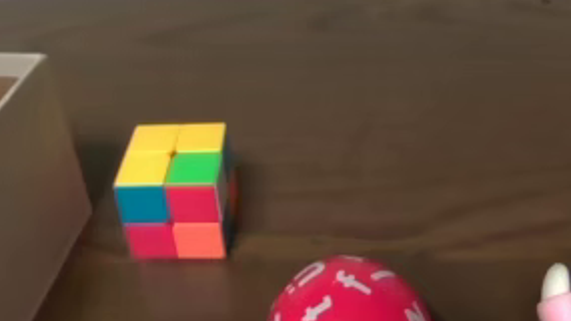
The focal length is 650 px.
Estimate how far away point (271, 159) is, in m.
0.393
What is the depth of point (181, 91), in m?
0.468
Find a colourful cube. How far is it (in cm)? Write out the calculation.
Position in the image: (175, 185)
Edges: (175, 125), (175, 257)
Size in pixels = 257 - 125 = 132 px
True size ≈ 6.7 cm
Distance = focal length * true size / size in pixels = 650 * 6.7 / 132 = 33.0 cm
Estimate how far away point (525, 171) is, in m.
0.367
